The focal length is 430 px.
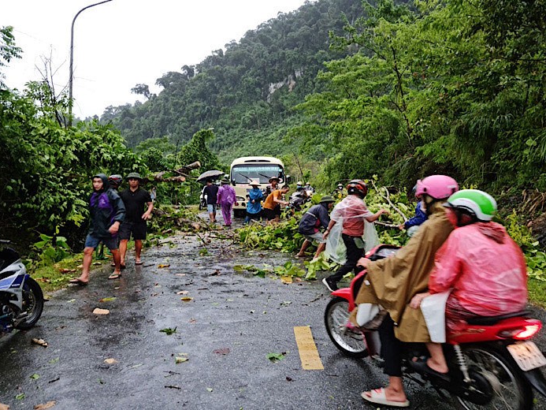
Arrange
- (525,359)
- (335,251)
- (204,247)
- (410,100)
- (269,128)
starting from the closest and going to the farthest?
1. (525,359)
2. (335,251)
3. (204,247)
4. (410,100)
5. (269,128)

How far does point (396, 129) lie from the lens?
19.5 m

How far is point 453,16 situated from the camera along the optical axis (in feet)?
35.3

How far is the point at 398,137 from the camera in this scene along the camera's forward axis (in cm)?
1929

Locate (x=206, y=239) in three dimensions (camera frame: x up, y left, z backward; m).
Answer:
(-1.00, 1.93, -12.74)

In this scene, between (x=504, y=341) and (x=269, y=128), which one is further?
(x=269, y=128)

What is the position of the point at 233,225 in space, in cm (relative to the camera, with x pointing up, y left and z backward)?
(-78, 152, -1680)

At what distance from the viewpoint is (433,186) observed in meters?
3.52

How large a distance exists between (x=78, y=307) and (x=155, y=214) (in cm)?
803

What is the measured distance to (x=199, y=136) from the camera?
124 feet

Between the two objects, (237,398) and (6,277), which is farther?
(6,277)

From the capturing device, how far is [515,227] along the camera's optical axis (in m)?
8.21

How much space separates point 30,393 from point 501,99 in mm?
11646

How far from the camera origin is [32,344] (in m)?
4.68

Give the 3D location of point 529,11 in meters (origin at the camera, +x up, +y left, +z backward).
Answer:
(3.87, -5.12, -8.51)

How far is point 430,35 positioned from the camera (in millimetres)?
13249

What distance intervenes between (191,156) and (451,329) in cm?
3515

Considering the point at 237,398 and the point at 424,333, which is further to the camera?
the point at 237,398

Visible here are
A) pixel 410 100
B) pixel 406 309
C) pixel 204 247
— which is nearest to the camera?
pixel 406 309

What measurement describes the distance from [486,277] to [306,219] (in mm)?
6065

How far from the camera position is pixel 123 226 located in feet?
26.6

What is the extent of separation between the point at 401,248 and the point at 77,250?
31.8 ft

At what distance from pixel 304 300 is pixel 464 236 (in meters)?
3.72
